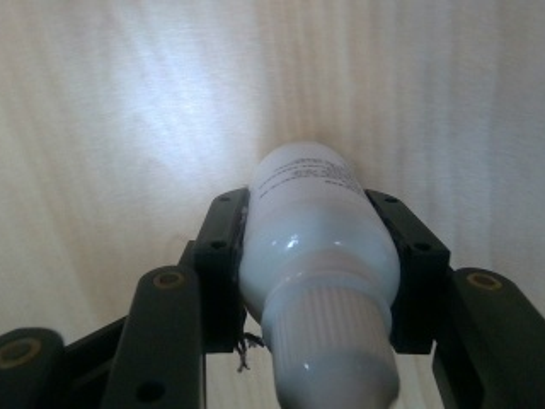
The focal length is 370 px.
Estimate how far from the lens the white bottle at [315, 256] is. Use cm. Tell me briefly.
That's 6.8 cm.
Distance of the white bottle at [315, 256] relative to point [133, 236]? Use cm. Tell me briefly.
Estimated: 9.3 cm.
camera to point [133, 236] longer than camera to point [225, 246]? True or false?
true
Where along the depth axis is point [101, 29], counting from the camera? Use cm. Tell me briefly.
The camera is 11.2 cm from point [101, 29].
